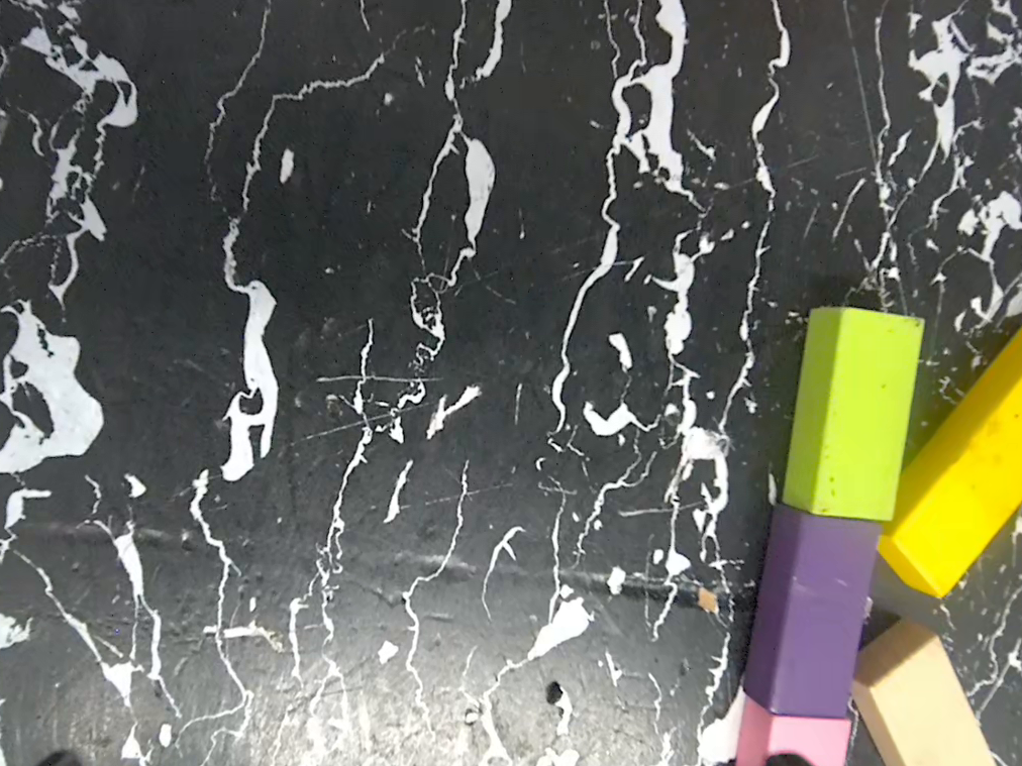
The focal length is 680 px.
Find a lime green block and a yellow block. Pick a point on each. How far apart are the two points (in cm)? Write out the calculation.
Lime green block: pixel (862, 345), depth ≈ 20.7 cm
Yellow block: pixel (971, 476), depth ≈ 21.9 cm
Gap across the image ≈ 5.7 cm
Depth gap = 21.9 - 20.7 = 1.2 cm
Distance = √(gap across the image² + depth gap²) = √(5.7² + 1.2²) = 5.8 cm
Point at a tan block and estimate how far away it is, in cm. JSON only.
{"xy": [916, 712], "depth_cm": 22.4}
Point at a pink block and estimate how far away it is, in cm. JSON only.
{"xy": [789, 729], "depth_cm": 21.6}
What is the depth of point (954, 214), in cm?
22.6
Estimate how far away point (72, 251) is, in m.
0.180
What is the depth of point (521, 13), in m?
0.195
